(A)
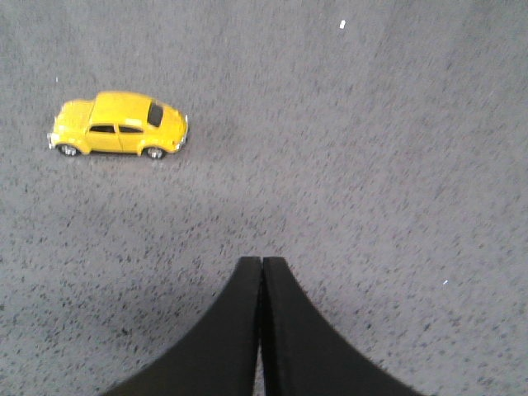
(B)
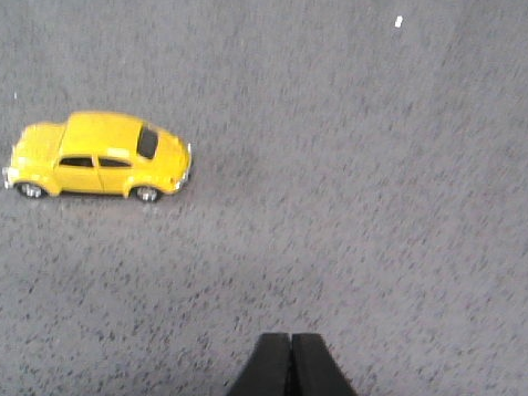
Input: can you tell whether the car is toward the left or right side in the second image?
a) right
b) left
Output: b
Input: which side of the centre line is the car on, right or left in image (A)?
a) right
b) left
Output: b
